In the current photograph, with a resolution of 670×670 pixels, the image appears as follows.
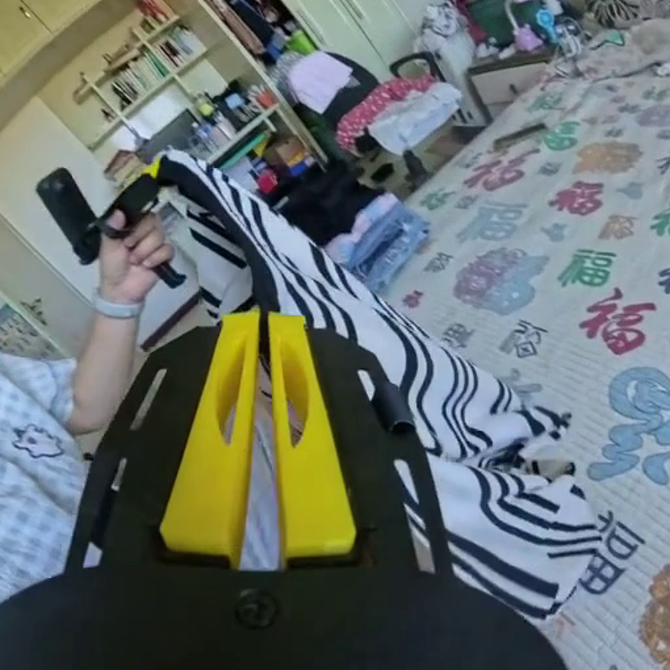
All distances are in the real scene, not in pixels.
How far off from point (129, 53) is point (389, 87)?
1.813 meters

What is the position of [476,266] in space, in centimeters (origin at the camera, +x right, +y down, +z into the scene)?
(28.8, -13.5, 72.6)

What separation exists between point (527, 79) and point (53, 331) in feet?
9.422

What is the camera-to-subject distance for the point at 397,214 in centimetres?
84.1

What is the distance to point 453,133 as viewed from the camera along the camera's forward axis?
2.027 meters

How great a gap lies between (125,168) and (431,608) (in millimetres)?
2504

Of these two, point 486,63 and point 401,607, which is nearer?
point 401,607

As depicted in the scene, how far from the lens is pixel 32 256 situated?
206.4cm

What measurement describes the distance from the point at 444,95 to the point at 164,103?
1990 mm

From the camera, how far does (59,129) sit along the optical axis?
1.929 m

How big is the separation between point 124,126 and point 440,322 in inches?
105.80

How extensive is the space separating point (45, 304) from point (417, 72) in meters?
2.600

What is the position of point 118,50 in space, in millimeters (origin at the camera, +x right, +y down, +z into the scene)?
(-1415, -2025, 1827)

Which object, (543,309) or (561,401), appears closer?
(561,401)

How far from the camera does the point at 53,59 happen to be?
156.6 cm

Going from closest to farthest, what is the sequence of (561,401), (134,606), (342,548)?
(134,606)
(342,548)
(561,401)

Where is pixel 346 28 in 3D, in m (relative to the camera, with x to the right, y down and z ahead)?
(0.181, -2.084, 2.048)

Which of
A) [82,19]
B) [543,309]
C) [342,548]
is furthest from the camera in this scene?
[82,19]

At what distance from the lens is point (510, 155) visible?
934mm

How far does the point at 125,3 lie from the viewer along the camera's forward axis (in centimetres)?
163.0

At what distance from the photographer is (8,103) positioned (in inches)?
60.04

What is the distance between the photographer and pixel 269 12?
1.974m

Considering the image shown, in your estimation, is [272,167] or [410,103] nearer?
[410,103]
